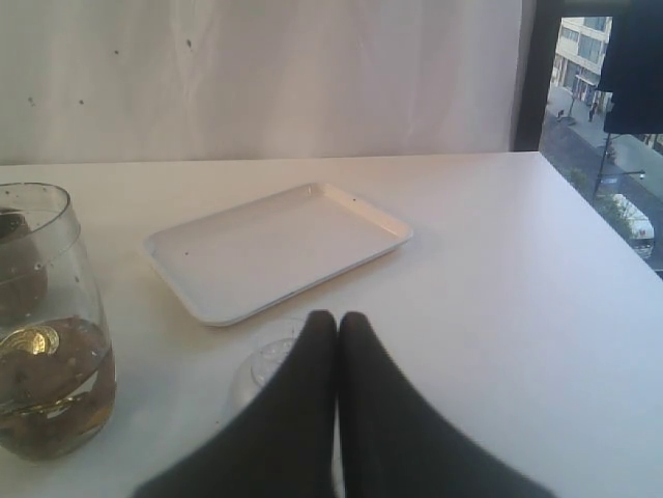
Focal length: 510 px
Prompt: Tell me the distance from the viewpoint to pixel (x=488, y=306). Use a full sentence.
Response: The picture puts pixel (x=488, y=306) at a depth of 42.7cm.

Prompt: closer one? pixel (x=604, y=168) / pixel (x=193, y=175)
Use a full sentence.
Response: Between pixel (x=604, y=168) and pixel (x=193, y=175), the one that comes first in depth is pixel (x=193, y=175).

Prompt: is pixel (x=411, y=84) closer than 30cm to the camera
True or false?
Response: False

Prompt: Estimate how far from the lens pixel (x=451, y=394) is. Use a full sentence.
Response: Seen from the camera, pixel (x=451, y=394) lies at a depth of 34.5cm.

Prompt: Let me know the depth of pixel (x=548, y=295). Use a full sentence.
Response: Pixel (x=548, y=295) sits 43.9cm from the camera.

Prompt: Report the depth value at pixel (x=224, y=402). Use a full sentence.
Response: The scene depth at pixel (x=224, y=402) is 34.6cm.

Prompt: Give the 3D distance separating pixel (x=411, y=84) and pixel (x=548, y=295). Use a full sentence.
Response: The distance of pixel (x=411, y=84) from pixel (x=548, y=295) is about 36.2cm.

